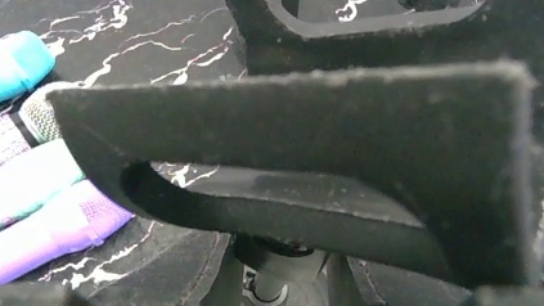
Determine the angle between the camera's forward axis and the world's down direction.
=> 30°.
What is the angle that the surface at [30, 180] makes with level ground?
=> 25°.
